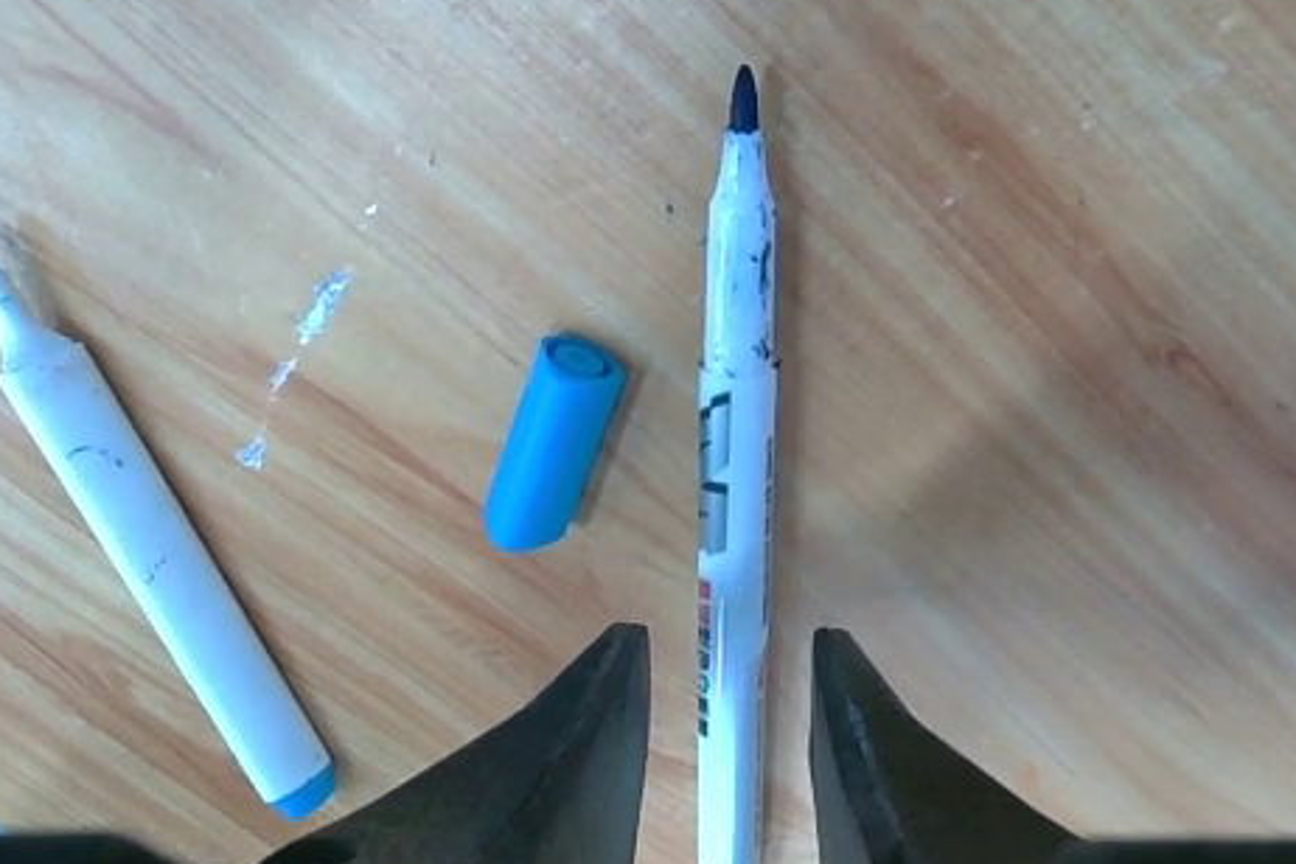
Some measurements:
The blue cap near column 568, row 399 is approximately 1.2 cm in width.
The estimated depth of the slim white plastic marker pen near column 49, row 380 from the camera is 16.6 cm.
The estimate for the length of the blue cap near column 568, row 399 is 3.2 cm.
